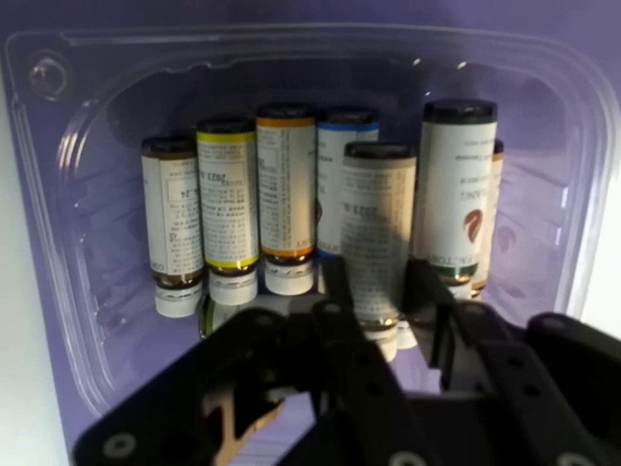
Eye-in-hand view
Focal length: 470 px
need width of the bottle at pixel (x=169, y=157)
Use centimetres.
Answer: 2 centimetres
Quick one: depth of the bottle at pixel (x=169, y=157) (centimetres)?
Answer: 19 centimetres
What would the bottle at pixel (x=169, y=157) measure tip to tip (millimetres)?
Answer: 79 millimetres
